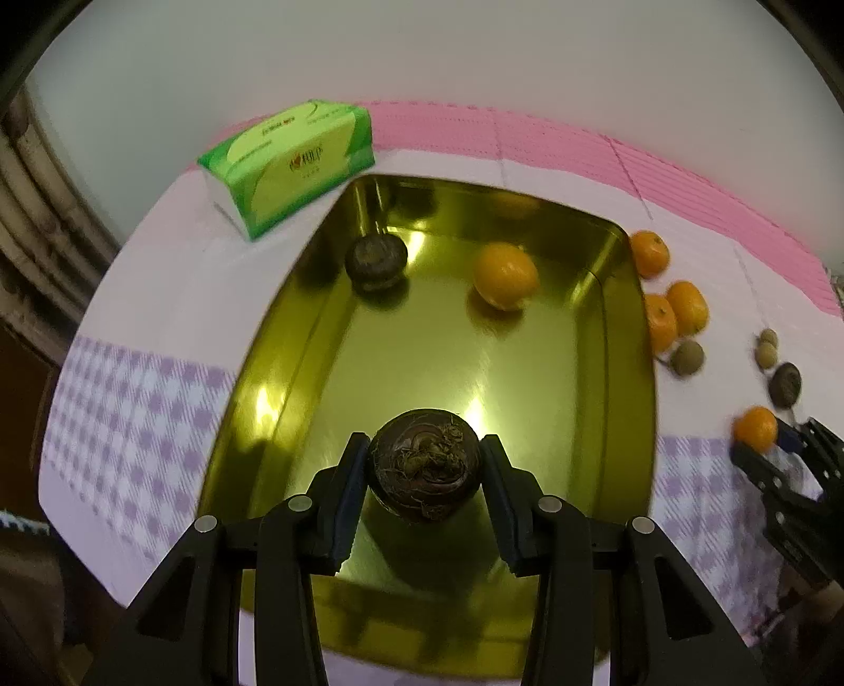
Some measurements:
Question: If you cropped inward from the left edge of this photo, which would be cut off first, the green tissue pack or the dark brown round fruit near (x=423, y=463)?
Answer: The green tissue pack

Question: Measuring horizontal pixel position from the image's left edge, is the dark brown round fruit near (x=423, y=463) nearer to that edge than the green tissue pack?
Answer: No

Question: If this photo were rotated 180 degrees, which would then sit nearer the bottom edge, the green tissue pack or the dark brown round fruit near (x=423, y=463)?
Answer: The green tissue pack

Question: A robot must accept the correct claim about distance to the camera. Which does it accept: the orange near (x=505, y=272) is nearer or the dark brown round fruit near (x=423, y=463) is nearer?
Answer: The dark brown round fruit is nearer

Question: Which half of a non-mirrored copy of this photo contains the part of the gold tin tray near (x=558, y=379), left or right?
Answer: Right

